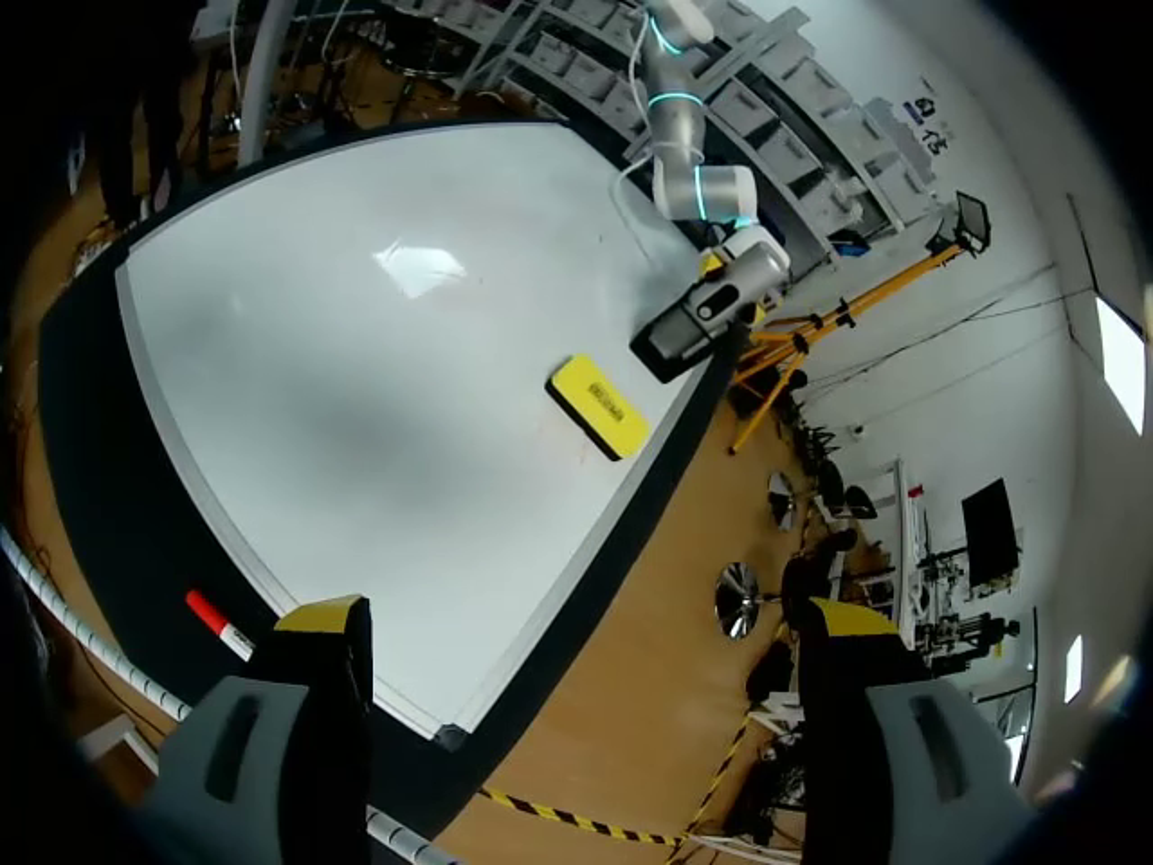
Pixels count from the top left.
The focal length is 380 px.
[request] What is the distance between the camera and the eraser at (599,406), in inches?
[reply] 14.5 in
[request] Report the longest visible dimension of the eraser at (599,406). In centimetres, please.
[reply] 11.4 cm
